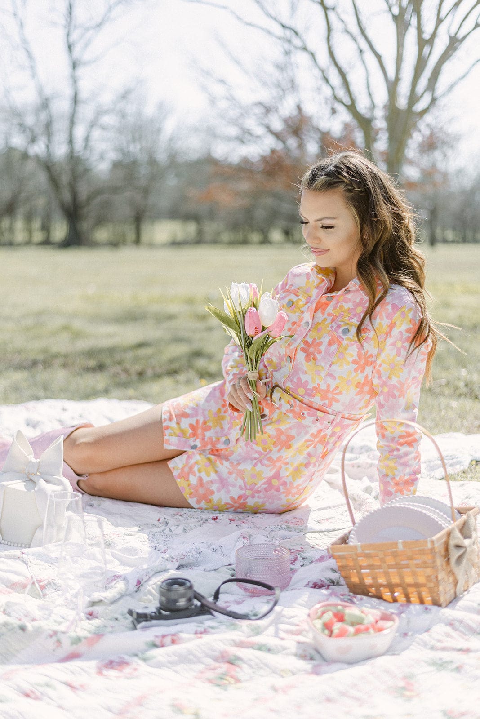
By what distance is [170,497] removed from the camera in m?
3.03

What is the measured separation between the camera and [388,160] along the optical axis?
7488 mm

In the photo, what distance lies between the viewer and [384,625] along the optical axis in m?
1.86

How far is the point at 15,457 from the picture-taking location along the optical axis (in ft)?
8.96

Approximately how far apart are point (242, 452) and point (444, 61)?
5.62 m

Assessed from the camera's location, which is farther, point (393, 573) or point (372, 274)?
point (372, 274)

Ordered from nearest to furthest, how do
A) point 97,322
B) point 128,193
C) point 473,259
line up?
point 97,322 → point 473,259 → point 128,193

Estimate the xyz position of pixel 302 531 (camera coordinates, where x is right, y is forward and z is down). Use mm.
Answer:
(255, 2836, 698)

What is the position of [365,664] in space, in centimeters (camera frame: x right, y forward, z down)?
(32, 179, 78)

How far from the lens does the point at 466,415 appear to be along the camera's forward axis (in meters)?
4.74

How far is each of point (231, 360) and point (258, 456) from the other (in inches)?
16.1

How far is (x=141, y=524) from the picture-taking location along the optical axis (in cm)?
290

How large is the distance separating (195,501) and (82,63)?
22.3 metres

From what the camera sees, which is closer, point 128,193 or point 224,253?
point 224,253

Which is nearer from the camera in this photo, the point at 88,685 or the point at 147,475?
the point at 88,685

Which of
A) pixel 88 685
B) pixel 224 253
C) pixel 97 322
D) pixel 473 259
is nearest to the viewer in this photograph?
pixel 88 685

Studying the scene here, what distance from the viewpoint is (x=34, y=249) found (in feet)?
95.2

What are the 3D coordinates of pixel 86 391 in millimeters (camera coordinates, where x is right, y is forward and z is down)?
(-1292, 5883, 267)

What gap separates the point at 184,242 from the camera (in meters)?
33.4

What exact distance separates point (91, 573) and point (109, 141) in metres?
30.3

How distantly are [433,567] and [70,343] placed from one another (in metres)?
6.51

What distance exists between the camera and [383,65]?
7.24 metres

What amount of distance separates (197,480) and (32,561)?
30.4 inches
